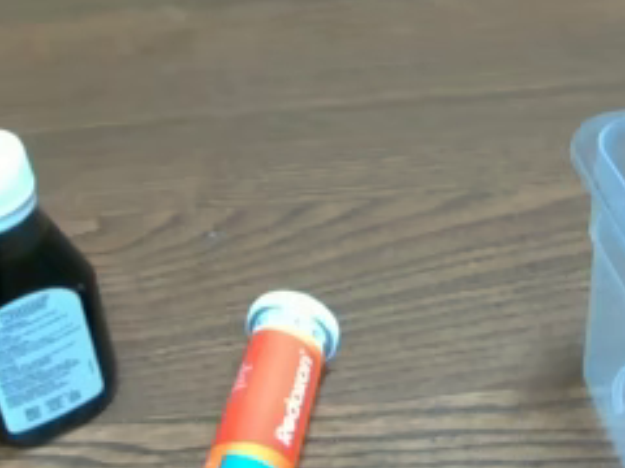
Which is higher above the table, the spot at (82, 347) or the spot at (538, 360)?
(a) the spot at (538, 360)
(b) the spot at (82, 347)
(b) the spot at (82, 347)
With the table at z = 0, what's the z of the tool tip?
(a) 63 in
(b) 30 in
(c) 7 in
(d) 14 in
(c) 7 in
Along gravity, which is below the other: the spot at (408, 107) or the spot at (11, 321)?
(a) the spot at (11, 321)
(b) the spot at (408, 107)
(b) the spot at (408, 107)
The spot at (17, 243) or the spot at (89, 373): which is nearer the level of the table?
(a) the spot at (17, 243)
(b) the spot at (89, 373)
(b) the spot at (89, 373)
